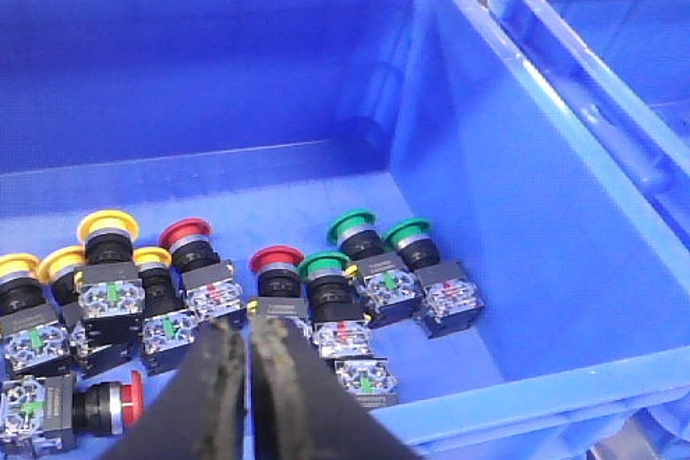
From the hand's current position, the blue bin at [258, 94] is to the right.
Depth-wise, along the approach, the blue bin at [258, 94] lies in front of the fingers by 420 millimetres.
